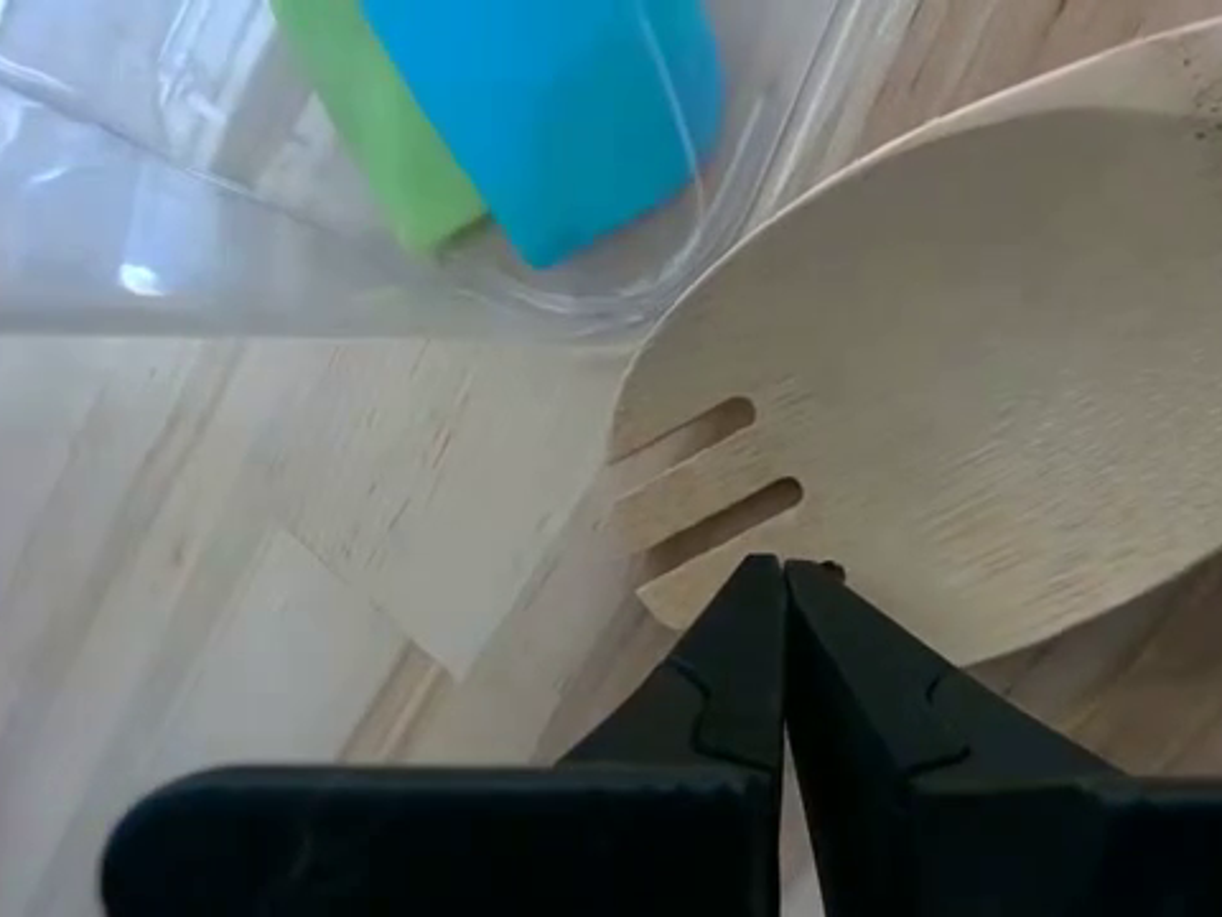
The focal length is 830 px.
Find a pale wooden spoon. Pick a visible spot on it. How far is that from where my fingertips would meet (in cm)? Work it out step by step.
Where the fingertips would meet: pixel (777, 610), depth ≈ 11.0 cm
Pale wooden spoon: pixel (1078, 329), depth ≈ 9.0 cm
Forward = object depth - fingertip depth = 9.0 - 11.0 = -2.0 cm
Right of the fingertips ≈ 3.1 cm
Down from the fingertips ≈ -3.4 cm
Total distance = √(forward² + right² + down²) = √((-2.0)² + 3.1² + (-3.4)²) = 5.0 cm
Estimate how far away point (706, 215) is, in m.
0.112
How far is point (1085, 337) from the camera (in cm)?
9.0
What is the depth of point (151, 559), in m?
0.143
